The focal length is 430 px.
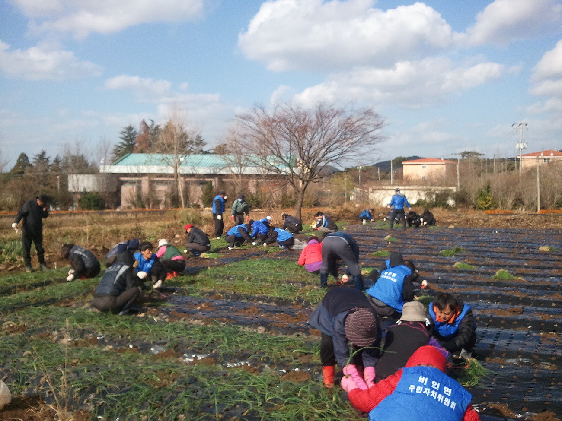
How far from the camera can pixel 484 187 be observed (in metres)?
28.1

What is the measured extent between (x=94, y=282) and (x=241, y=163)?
18824 millimetres

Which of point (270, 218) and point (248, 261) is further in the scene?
point (270, 218)

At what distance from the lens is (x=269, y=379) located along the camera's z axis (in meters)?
3.38

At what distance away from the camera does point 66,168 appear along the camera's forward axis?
128 ft

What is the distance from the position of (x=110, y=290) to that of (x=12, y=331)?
1075 millimetres

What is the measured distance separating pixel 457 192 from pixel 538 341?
86.5 feet

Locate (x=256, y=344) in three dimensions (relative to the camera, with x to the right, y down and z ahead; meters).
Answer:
(-0.23, 1.26, 4.09)

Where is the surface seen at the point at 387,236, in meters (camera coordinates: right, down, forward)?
(3.18, 0.78, 12.99)

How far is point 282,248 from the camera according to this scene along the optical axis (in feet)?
33.8

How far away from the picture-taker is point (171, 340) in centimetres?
429

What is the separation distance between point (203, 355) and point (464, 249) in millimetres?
8592

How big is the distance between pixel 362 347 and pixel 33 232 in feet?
25.6

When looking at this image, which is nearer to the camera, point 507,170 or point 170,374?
point 170,374

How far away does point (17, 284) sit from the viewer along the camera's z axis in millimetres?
7320

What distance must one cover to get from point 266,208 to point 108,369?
18.3 metres

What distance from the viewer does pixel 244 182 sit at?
2911 cm

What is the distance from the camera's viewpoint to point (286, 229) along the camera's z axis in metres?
12.8

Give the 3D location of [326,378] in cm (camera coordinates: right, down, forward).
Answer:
(35, 130, 337)

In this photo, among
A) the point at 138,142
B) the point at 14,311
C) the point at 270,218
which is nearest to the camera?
the point at 14,311

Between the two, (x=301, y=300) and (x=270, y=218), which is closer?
(x=301, y=300)

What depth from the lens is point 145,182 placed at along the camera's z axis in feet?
115

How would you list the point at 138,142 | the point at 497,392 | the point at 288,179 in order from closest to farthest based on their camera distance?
the point at 497,392 → the point at 288,179 → the point at 138,142
